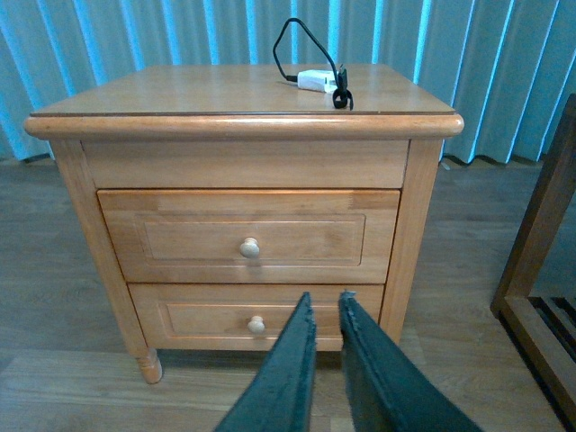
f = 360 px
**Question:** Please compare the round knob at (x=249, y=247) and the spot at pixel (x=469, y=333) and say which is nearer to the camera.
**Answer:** The round knob at (x=249, y=247), I think.

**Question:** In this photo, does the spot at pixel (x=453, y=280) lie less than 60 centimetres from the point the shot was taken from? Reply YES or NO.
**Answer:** NO.

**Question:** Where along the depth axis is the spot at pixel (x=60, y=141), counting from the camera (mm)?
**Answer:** It's about 402 millimetres away.

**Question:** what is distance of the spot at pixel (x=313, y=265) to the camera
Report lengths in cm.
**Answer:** The depth is 49 centimetres.

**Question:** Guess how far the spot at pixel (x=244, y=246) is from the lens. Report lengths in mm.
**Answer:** Maybe 451 millimetres.

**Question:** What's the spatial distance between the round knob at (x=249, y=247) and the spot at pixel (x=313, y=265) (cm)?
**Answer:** Best guess: 10 centimetres.

